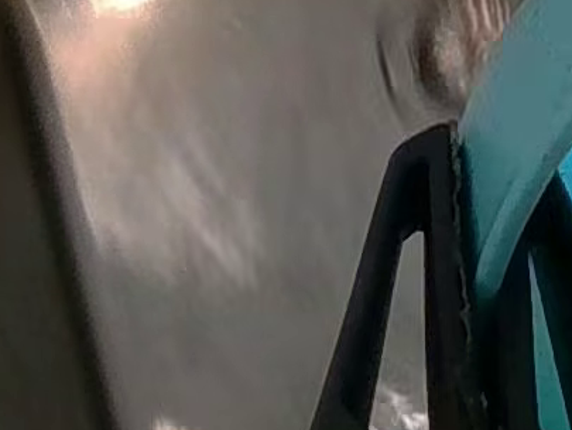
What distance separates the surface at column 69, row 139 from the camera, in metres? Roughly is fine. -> 0.48 m
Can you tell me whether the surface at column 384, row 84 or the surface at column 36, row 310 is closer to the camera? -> The surface at column 36, row 310
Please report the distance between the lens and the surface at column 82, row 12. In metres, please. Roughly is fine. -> 0.50 m
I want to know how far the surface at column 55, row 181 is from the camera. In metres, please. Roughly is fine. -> 0.47 m
